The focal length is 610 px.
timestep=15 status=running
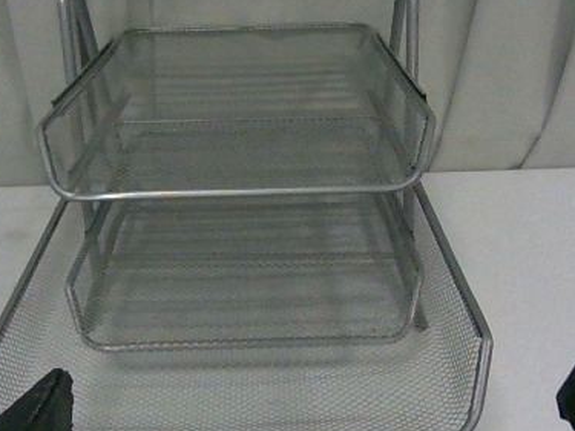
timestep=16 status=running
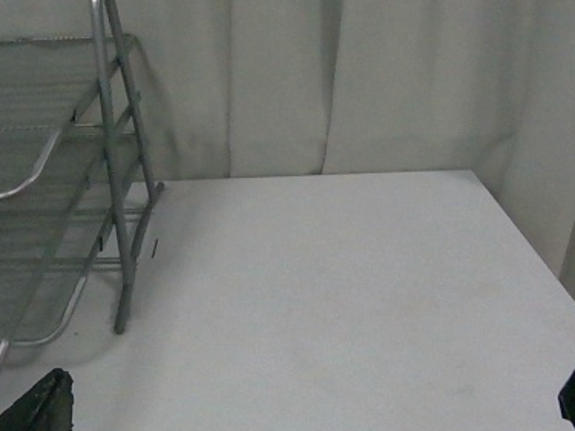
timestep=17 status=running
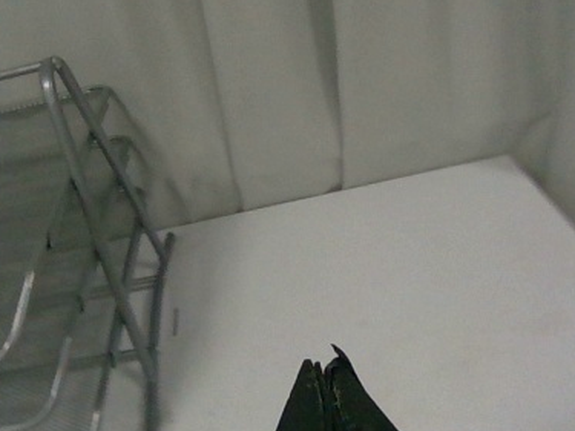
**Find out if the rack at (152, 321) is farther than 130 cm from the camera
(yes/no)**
No

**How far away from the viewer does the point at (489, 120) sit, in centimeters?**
Around 66 cm

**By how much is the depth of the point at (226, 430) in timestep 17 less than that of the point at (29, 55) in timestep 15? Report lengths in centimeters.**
18 cm

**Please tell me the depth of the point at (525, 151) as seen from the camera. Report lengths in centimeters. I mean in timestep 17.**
Around 69 cm

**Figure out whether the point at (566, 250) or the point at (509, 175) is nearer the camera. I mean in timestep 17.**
The point at (566, 250)

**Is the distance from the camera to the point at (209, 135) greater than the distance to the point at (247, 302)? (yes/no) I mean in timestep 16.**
Yes

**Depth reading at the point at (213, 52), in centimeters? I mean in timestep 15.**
Around 68 cm

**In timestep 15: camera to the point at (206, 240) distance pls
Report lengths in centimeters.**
Around 63 cm

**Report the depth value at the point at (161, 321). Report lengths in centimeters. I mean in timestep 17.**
Around 58 cm

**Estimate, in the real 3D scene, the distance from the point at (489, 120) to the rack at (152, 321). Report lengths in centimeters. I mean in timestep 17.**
Around 40 cm

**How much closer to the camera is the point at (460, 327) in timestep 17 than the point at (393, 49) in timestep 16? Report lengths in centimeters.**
16 cm

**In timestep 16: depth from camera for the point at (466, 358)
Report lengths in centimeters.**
Around 49 cm

